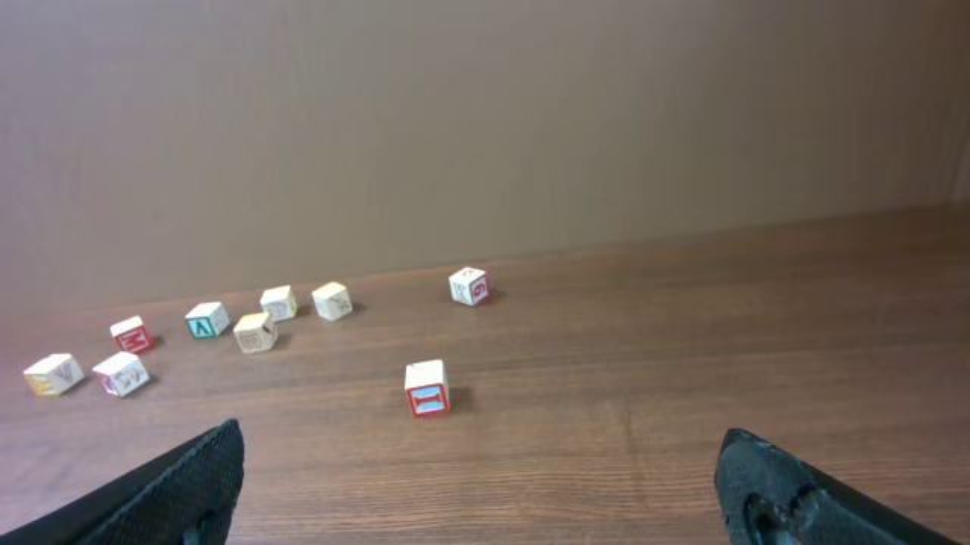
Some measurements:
Operator: Sweeping the green-marked cube @ (206, 320) closer to the white cube @ (55, 373): fingers go on which side of the green-marked cube @ (206, 320), left or right, in the camera view?
Robot: Right
Operator: If this image were displayed normally, would the green-marked cube @ (206, 320) show up on the left or right half?
Robot: Left
Operator: If a robot told to pick up whichever of the red-marked cube @ (426, 379) or the white cube @ (55, 373) is on the right grabbed the wrong one, which did it grab?
Robot: The white cube
